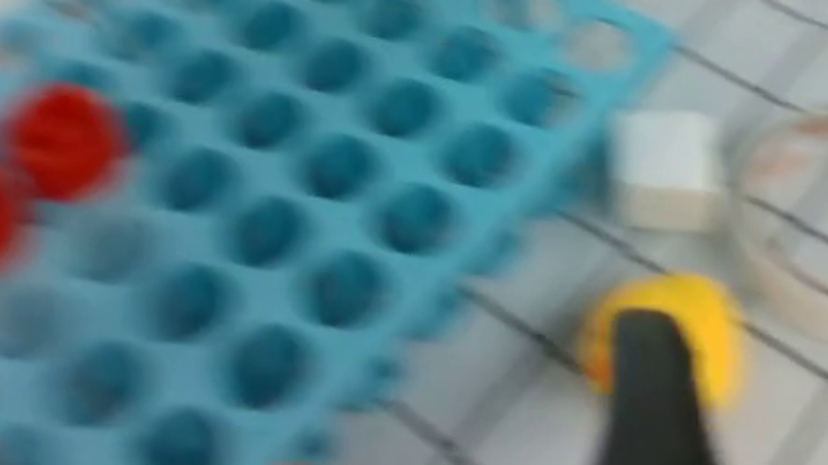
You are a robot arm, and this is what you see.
The camera sees the red cap located at (64,140) at a depth of 381 millimeters.
In reality, the red cap located at (64,140) is 35 millimeters wide.
